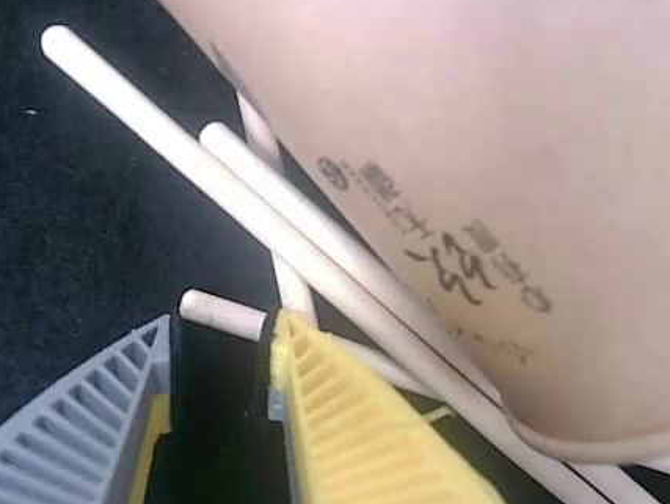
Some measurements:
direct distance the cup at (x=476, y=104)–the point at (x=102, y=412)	66 millimeters
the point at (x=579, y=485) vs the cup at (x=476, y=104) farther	the point at (x=579, y=485)
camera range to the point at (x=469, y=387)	132 millimeters
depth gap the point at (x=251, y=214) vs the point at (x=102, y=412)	26 millimeters
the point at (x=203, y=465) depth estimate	131 millimeters
